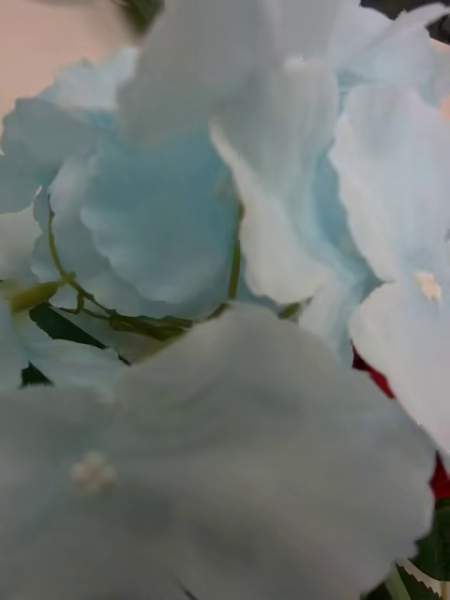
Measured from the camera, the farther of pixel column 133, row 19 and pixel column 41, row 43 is pixel column 133, row 19.
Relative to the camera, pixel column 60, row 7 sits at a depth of 187 mm.
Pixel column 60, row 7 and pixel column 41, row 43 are 32 mm apart.
